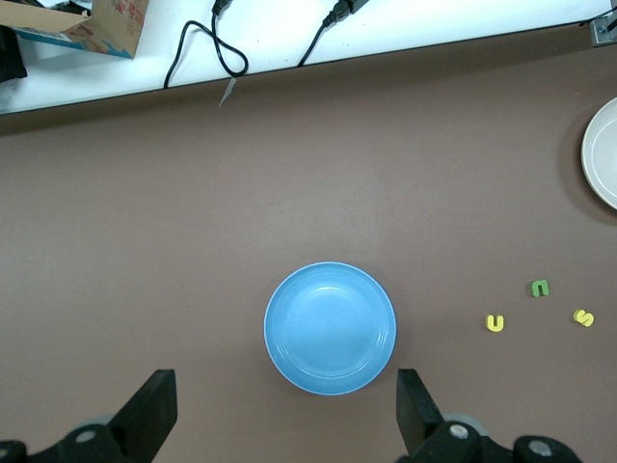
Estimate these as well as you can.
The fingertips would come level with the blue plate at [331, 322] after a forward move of 0.41 meters.
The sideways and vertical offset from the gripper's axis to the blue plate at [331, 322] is 0.04 meters to the right and 0.11 meters down.
